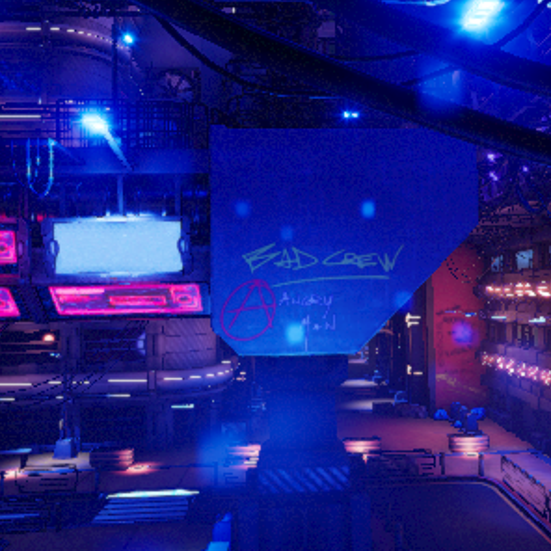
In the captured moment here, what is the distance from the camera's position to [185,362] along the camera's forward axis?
3742 cm

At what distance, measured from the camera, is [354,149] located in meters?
16.1

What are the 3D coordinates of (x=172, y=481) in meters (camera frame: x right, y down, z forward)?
(-4.88, 10.09, 30.22)

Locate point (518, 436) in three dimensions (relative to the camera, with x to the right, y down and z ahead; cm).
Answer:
(1508, 991, 3550)

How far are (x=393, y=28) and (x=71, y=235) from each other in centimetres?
1456

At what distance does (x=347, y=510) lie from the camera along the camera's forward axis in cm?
1818

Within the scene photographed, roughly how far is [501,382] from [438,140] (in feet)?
86.9

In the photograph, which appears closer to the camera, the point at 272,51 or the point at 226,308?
the point at 272,51

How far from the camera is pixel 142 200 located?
54.8 ft

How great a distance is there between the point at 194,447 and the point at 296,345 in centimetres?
2303

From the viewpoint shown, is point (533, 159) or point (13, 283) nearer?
point (533, 159)

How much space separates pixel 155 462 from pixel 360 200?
23.3 metres

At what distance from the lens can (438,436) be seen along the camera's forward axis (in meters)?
36.6

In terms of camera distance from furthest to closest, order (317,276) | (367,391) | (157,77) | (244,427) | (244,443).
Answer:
1. (367,391)
2. (157,77)
3. (244,427)
4. (244,443)
5. (317,276)

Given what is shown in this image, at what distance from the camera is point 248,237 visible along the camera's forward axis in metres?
16.1

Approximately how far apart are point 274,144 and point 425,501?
1787 centimetres

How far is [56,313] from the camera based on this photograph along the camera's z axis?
17.4 metres

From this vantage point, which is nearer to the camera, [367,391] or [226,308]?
[226,308]

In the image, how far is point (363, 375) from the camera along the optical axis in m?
63.2

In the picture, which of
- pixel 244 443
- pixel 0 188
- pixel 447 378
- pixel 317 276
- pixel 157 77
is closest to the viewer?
pixel 317 276

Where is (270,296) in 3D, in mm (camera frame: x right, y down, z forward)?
(-38, 565, 16044)

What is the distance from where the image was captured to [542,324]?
3150cm

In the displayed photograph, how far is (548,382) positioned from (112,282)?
2353cm
